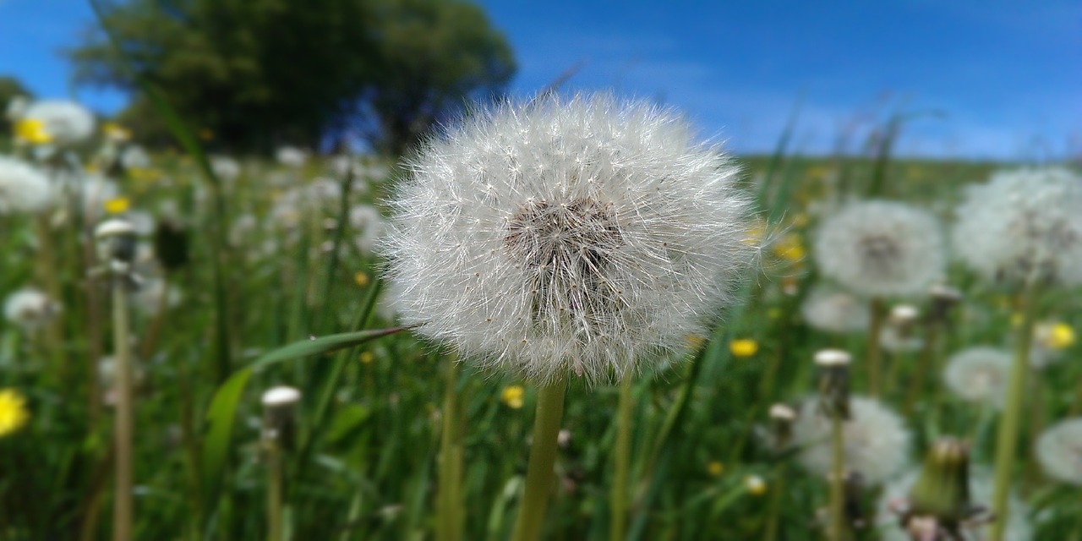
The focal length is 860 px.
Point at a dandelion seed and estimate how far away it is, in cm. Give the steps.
Position in the image: (567, 237)
Edges: (385, 250), (745, 224)
Apparent size = √((745 - 385)² + (250 - 224)²) = 361 px
Actual size ≈ 4.8 cm
Distance from the camera = focal length · actual size / apparent size = 860 · 4.8 / 361 = 11.4 cm
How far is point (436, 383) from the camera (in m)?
0.13
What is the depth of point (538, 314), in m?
0.11
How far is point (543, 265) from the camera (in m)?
0.11
